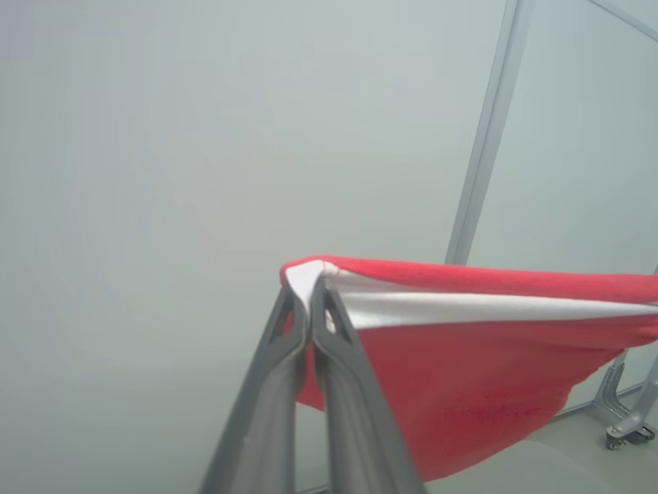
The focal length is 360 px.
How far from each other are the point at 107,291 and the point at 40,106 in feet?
0.80

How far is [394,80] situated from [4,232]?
58.0 cm

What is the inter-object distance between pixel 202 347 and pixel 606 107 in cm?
94.5

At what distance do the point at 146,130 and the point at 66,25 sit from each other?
0.440 feet

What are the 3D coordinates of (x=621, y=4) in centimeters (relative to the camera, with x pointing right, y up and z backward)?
(58.1, 48.3, -71.7)

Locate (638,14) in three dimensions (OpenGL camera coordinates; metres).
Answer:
(0.638, 0.480, -0.744)

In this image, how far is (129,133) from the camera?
0.44 meters

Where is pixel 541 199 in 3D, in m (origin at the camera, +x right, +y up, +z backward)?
(0.453, 0.100, -0.779)

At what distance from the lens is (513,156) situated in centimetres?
71.7

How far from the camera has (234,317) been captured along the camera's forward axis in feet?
1.88

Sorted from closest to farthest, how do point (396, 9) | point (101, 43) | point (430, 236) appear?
point (101, 43) < point (396, 9) < point (430, 236)

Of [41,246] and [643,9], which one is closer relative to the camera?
[41,246]

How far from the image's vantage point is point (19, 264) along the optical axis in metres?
0.43

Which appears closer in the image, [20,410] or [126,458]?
[20,410]

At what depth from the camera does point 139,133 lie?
0.44 m

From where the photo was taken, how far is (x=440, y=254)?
2.322 feet

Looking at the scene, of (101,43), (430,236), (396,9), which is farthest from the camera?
(430,236)

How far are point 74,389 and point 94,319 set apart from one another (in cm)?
12.3

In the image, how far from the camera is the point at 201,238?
512 mm

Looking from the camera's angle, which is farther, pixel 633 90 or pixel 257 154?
pixel 633 90

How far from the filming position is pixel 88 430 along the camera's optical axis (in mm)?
530

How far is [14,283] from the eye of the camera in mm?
432

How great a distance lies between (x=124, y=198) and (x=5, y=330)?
24.0 centimetres
